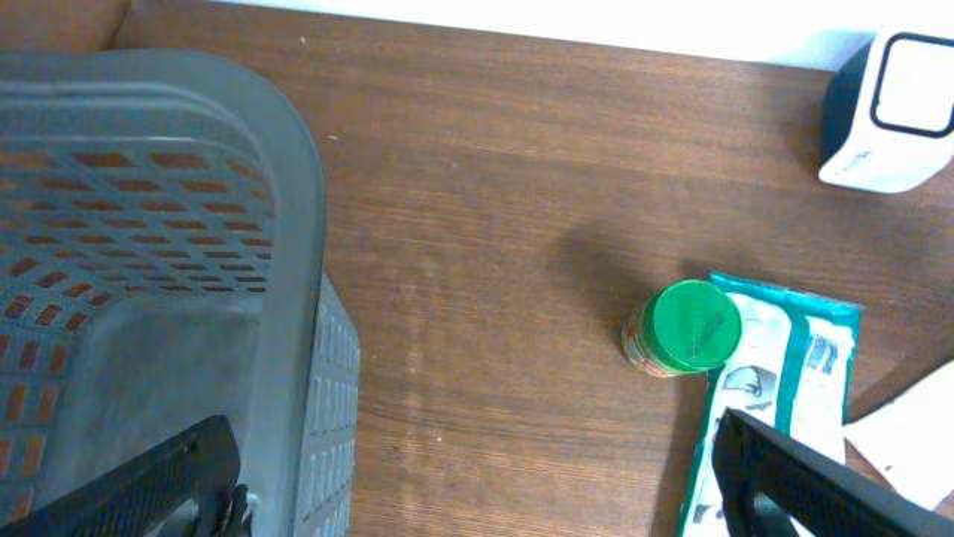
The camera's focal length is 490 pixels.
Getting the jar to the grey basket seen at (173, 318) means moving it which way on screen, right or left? left
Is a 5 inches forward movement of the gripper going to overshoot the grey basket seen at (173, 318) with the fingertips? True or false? false
